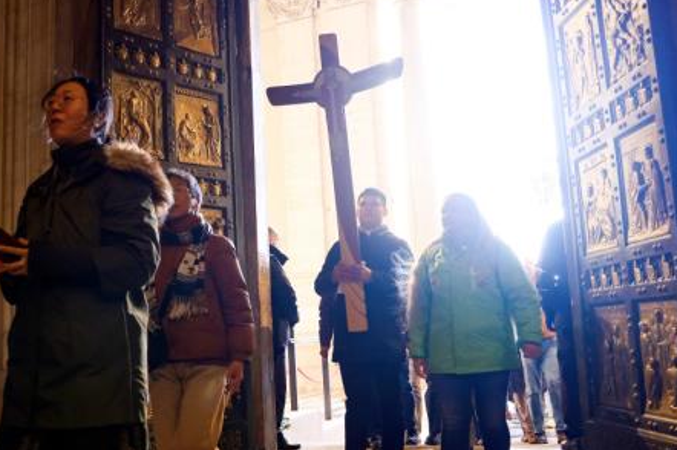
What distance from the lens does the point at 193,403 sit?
2.89m

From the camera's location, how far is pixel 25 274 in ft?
6.39

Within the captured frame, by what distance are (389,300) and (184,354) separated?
167 centimetres

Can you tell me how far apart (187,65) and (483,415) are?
11.5 feet

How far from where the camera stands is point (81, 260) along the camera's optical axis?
1944 millimetres

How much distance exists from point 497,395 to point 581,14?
7.55ft

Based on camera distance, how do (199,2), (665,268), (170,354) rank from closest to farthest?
(170,354), (665,268), (199,2)

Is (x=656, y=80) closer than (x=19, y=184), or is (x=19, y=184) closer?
(x=656, y=80)

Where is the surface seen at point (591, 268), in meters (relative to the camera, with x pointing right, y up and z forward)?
(1.51, -0.26, 4.25)

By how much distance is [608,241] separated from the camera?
4060 millimetres

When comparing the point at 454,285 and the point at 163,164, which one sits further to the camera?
the point at 163,164

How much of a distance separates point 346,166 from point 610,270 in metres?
1.65

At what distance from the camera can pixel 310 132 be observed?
44.9 ft

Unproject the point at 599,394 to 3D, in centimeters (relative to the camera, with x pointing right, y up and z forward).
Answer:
(155, -100, 423)

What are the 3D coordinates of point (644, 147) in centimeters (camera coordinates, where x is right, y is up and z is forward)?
(156, 40, 364)

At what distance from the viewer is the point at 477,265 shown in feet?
12.3

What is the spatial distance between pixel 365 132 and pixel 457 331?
9955 millimetres

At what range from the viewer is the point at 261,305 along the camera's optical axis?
5688 millimetres

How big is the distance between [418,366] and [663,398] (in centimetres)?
124

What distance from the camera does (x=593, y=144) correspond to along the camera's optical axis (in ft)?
13.7

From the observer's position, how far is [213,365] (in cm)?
299

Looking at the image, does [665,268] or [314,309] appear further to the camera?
[314,309]

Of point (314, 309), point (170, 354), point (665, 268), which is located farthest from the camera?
point (314, 309)
